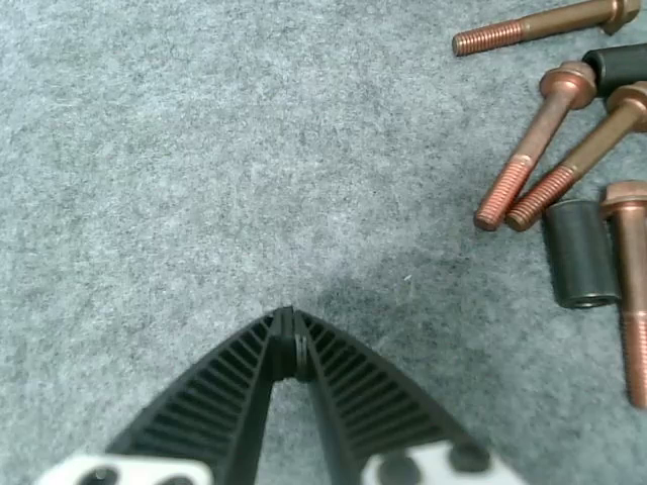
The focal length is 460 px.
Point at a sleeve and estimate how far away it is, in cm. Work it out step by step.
Pixel: (581, 254)
Edges: (572, 201), (589, 307)
Span in pixels = sqrt((589 - 572)**2 + (307 - 201)**2) = 107 px
Physical span ~ 3.6 cm
Distance from the camera = focal length * physical span / span in pixels = 460 * 3.6 / 107 = 15.5 cm
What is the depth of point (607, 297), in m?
0.146
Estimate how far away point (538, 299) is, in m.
0.160
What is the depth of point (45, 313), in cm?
17.1
